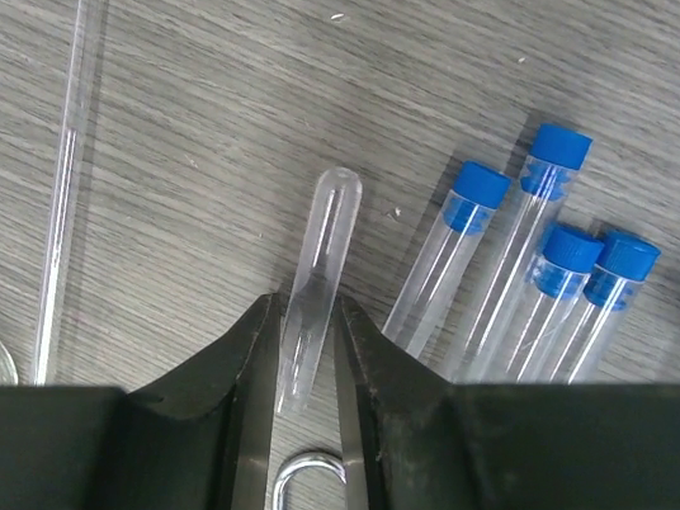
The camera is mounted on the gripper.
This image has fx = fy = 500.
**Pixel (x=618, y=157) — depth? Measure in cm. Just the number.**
13.1

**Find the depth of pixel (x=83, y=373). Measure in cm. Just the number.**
17.0

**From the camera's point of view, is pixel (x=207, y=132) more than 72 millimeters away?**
Yes.

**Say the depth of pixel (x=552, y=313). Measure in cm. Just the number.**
14.1

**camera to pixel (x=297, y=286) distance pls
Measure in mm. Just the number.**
150

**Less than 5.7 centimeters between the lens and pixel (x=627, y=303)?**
No.

